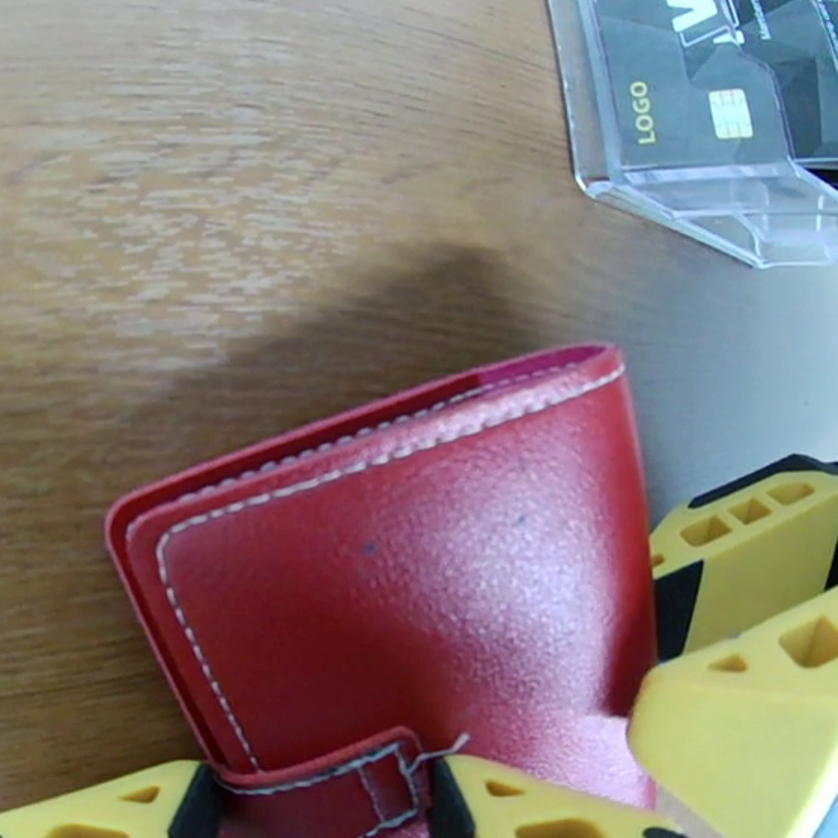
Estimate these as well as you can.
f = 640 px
To be horizontally centred in the photo, the credit cards would need to move left.
Horizontal move in the image needed to bring the credit cards to the card holder at column 403, row 578: left.
For the credit cards versus the card holder at column 403, row 578 in the camera frame, the vertical direction is up.
